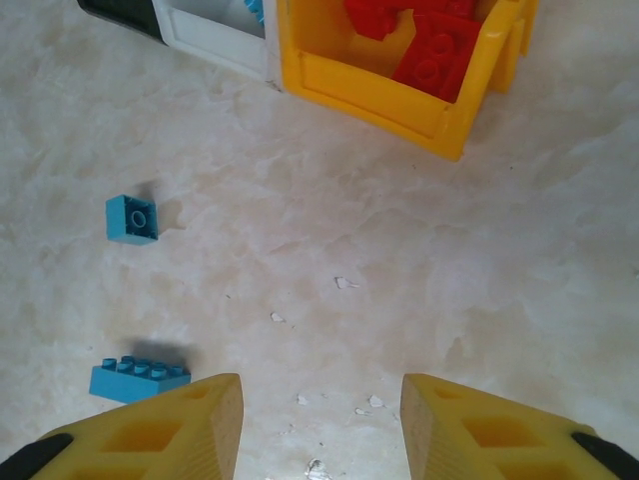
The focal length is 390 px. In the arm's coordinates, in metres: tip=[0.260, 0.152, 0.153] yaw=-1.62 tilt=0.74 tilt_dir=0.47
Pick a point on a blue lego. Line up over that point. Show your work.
Blue lego: at (132, 217)
Spot straight below the gripper: (424, 346)
Error right in the image ≈ -0.206 m
Error up in the image ≈ 0.090 m
Image right, in the arm's axes = (cos(yaw), sin(yaw)) = (cos(-1.62), sin(-1.62)) = (-0.049, -0.999)
Image up, in the arm's axes = (-sin(yaw), cos(yaw)) = (0.999, -0.049)
Move = error right × image right + error up × image up = -0.206 × (-0.049, -0.999) + 0.090 × (0.999, -0.049) = (0.100, 0.201) m
Target = tip + move = (0.260, 0.152) + (0.100, 0.201) = (0.360, 0.353) m
Length of the move = √(0.100² + 0.201²) = 0.225 m
Already lined up (within 0.02 m)? 0.225 ≥ 0.02, so no
